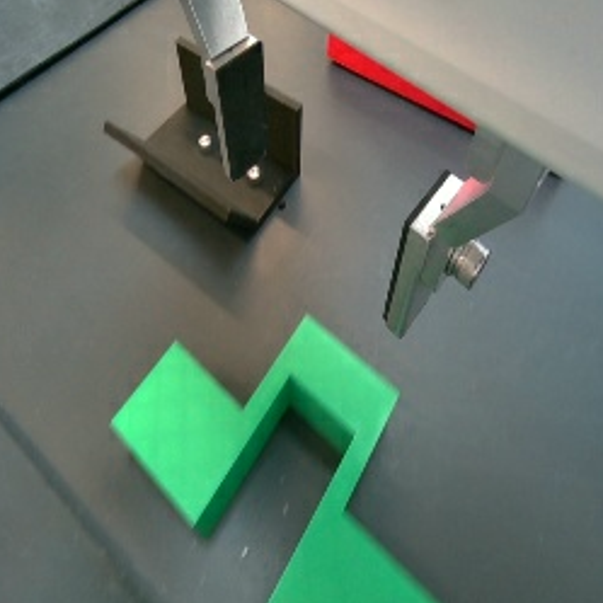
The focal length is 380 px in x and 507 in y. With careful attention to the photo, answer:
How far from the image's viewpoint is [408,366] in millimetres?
240

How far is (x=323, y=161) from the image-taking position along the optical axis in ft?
1.05

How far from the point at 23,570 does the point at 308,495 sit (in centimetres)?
13.3

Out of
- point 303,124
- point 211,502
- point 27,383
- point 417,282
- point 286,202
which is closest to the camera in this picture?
point 417,282

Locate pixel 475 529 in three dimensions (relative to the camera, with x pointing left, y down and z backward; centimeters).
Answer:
(-9.3, 9.1, -20.0)

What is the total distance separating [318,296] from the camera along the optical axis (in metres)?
0.26

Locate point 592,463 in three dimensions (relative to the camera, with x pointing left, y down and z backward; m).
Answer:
(-0.166, 0.070, -0.216)

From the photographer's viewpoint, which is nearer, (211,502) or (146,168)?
(211,502)

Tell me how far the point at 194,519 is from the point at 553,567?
18.1 centimetres

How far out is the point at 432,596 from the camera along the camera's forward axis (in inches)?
7.32

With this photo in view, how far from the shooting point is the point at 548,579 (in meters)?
0.19

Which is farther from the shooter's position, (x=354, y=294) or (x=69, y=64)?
(x=69, y=64)

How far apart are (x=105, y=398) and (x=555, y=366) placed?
0.926 feet

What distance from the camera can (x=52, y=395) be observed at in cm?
22.5

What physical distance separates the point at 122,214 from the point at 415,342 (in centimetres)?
22.8

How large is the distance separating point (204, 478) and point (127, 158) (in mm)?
230

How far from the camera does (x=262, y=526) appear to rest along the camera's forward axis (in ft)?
0.65

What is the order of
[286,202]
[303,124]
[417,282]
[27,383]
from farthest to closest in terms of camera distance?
[303,124]
[286,202]
[27,383]
[417,282]

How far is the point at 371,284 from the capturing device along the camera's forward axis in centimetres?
26.6

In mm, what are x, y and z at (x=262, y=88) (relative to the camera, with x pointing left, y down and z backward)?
(18, -73, -172)

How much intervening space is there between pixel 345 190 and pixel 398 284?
185mm

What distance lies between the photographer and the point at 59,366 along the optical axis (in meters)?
0.23
